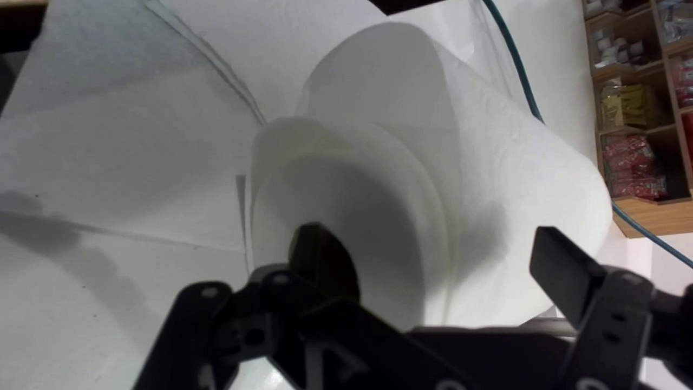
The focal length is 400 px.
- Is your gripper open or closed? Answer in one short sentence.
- My gripper is open.
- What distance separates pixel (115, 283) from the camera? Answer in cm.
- 16.0 cm
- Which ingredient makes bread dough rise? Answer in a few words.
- Yeast, usually
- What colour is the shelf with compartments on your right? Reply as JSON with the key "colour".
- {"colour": "brown"}
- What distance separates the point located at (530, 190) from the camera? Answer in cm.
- 19.4 cm
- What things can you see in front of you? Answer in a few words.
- White rolled sheets, a cable, a wooden shelf with packets
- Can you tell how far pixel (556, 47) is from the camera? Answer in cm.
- 72.5 cm
